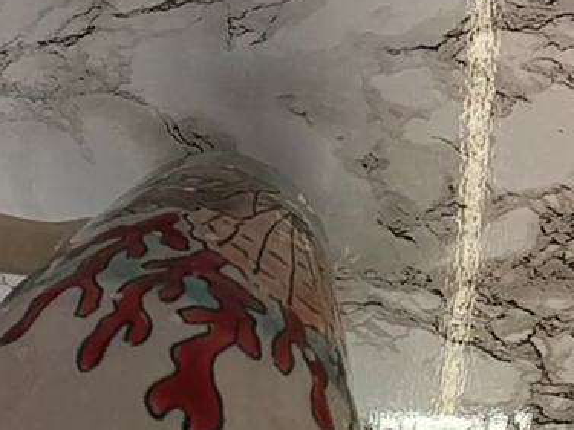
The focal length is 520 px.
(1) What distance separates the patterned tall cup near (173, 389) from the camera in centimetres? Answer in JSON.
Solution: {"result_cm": 6}
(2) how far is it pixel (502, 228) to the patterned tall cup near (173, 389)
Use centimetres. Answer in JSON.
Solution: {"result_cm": 16}
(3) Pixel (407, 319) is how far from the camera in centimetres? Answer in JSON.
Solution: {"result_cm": 20}
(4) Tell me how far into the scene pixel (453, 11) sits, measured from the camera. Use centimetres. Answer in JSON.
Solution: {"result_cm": 17}
